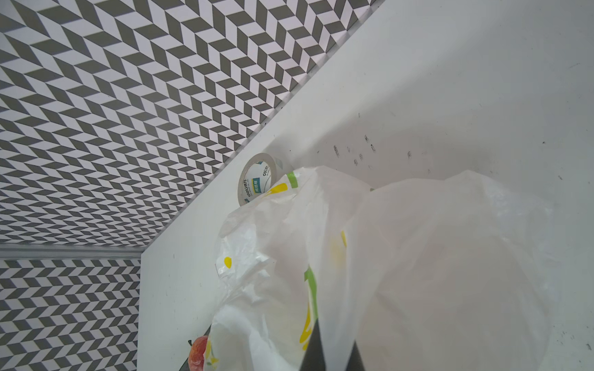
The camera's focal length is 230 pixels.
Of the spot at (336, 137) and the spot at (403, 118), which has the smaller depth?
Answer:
the spot at (403, 118)
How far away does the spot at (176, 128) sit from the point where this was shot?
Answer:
0.476 meters
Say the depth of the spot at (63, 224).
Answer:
0.608 meters
